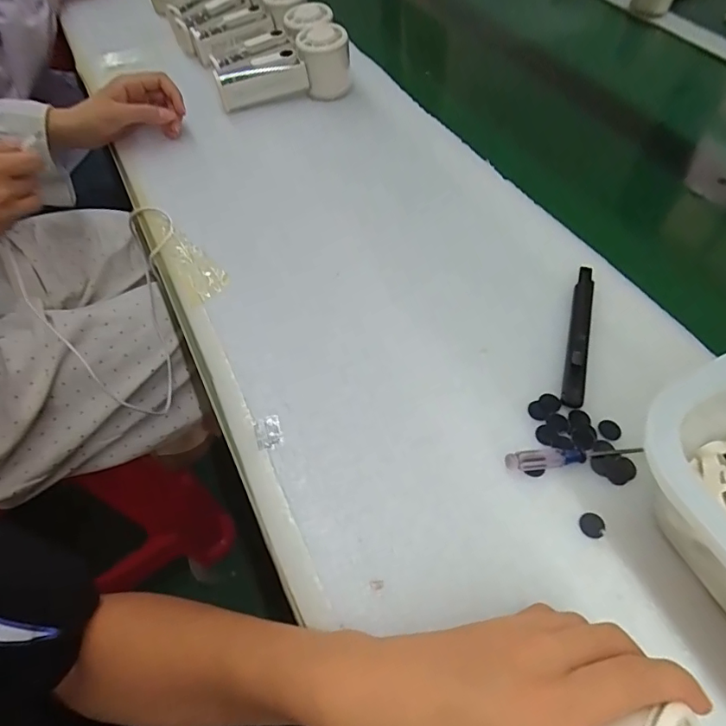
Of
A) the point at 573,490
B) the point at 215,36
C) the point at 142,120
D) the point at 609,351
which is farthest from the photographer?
the point at 215,36

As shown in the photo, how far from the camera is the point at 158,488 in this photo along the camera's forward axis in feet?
2.705

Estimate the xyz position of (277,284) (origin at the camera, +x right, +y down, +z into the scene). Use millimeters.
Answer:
(-127, -116, 721)

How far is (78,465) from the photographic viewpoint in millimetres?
562

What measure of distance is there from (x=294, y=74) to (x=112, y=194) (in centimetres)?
53.5

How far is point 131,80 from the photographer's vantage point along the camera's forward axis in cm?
47.6

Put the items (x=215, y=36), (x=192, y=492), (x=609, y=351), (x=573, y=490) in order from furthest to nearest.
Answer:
(x=192, y=492)
(x=215, y=36)
(x=609, y=351)
(x=573, y=490)

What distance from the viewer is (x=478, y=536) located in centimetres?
29.6

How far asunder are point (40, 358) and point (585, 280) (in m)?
0.527

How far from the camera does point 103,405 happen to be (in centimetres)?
53.9

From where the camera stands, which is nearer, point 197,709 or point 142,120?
point 197,709

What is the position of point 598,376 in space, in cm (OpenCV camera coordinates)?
(17.1, 1.0, 35.2)

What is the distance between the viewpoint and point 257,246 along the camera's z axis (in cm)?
67.7

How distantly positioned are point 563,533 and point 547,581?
0.100 feet

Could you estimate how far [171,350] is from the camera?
558 millimetres

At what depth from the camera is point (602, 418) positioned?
0.336 meters

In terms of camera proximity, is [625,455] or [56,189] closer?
[625,455]

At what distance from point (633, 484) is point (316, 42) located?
54.0 centimetres

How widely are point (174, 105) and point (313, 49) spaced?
16.5 cm

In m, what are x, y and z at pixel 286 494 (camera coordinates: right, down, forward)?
(-0.048, 0.083, 0.307)

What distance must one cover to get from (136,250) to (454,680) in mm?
594

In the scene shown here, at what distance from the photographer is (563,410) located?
1.113 feet

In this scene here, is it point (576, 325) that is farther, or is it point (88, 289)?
point (88, 289)
